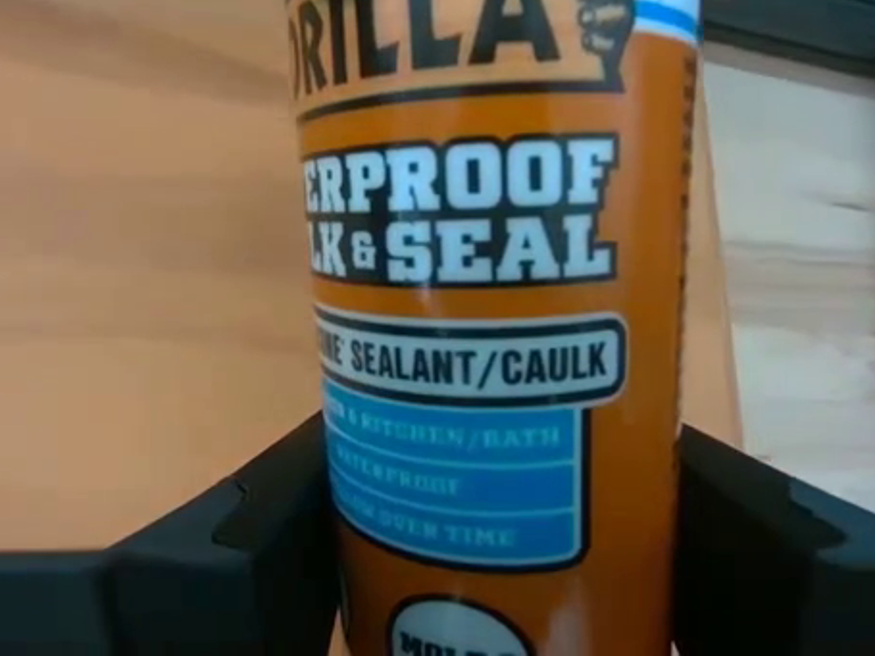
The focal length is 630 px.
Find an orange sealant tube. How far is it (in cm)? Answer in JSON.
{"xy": [497, 75], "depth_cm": 5.6}
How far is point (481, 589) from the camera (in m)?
0.065
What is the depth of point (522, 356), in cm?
6.0
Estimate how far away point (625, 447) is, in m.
0.065
